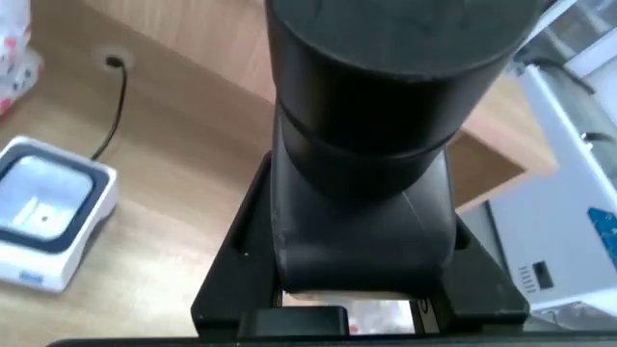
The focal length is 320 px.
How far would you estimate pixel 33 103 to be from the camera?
32.8 cm

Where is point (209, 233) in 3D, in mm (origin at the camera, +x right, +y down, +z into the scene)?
(-108, 71, 350)

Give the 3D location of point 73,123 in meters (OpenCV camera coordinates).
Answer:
(-0.249, -0.049, 0.337)

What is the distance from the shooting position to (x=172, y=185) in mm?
355

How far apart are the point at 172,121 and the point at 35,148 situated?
139 millimetres

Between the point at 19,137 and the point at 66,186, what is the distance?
0.061 meters

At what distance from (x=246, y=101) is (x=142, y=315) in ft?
0.980

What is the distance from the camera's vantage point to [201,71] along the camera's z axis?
1.475 feet

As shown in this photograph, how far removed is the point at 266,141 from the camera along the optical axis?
449 millimetres

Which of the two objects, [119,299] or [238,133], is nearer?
[119,299]

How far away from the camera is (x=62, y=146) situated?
12.59 inches

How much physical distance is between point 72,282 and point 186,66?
0.975 ft

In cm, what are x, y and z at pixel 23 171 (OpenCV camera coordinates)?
(-24.6, 0.2, 27.4)

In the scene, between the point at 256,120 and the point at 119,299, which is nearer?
the point at 119,299

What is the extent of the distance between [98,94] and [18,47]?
7.9cm

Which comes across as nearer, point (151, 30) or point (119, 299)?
point (119, 299)

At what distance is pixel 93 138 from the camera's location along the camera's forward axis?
339 mm

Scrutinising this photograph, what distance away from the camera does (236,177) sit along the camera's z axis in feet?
1.306

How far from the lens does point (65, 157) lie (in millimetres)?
291

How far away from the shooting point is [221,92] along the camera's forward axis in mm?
449

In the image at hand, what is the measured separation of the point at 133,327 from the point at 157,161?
0.171 m
